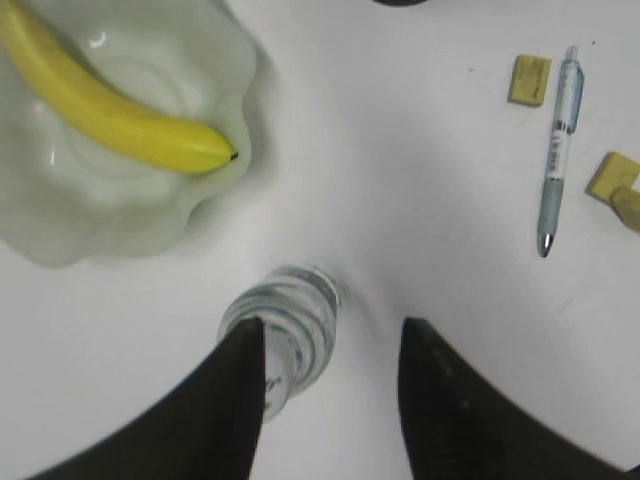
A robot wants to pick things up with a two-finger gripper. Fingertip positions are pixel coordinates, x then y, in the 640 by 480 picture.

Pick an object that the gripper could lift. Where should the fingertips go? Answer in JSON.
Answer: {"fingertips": [[493, 79], [559, 88]]}

